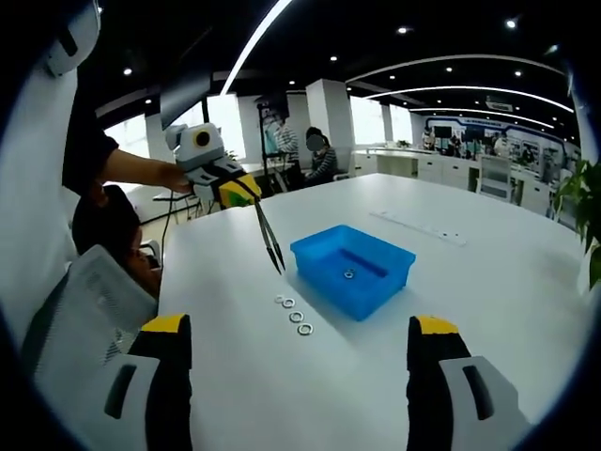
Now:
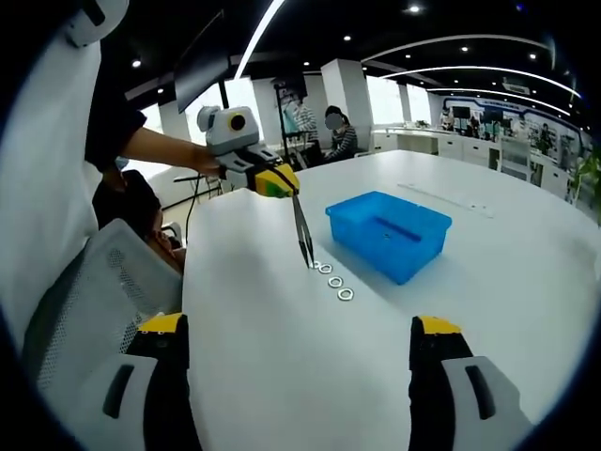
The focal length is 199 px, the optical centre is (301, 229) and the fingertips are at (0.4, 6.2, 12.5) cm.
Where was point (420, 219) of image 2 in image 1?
[385, 254]
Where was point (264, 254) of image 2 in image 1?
[232, 283]
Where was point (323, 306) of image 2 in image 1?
[283, 340]
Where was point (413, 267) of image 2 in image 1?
[374, 303]
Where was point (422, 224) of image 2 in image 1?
[386, 259]
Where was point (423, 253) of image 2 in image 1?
[384, 289]
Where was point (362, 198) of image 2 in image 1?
[328, 233]
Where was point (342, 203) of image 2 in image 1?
[307, 238]
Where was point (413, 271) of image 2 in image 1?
[373, 307]
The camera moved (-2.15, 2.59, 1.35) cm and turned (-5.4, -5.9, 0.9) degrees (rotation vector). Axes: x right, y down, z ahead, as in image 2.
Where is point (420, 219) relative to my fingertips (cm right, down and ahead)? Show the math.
In image 1: (385, 254)
Lens distortion: too large to triangulate
Estimated depth: about 27.1 cm
Right of the camera: about 18.6 cm
Down from the camera: about -1.6 cm
Offset = (right, down, depth) - fingertips = (18.6, -1.6, 27.1) - (0.4, 6.2, 12.5) = (18.2, -7.8, 14.6) cm
If I closed now, would that point be between the fingertips? no
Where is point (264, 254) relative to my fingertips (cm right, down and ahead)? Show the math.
In image 1: (232, 283)
Lens distortion: too large to triangulate
Estimated depth: about 32.5 cm
Right of the camera: about -6.2 cm
Down from the camera: about 4.1 cm
Offset = (right, down, depth) - fingertips = (-6.2, 4.1, 32.5) - (0.4, 6.2, 12.5) = (-6.6, -2.1, 20.0) cm
If I closed now, would that point be between the fingertips? no
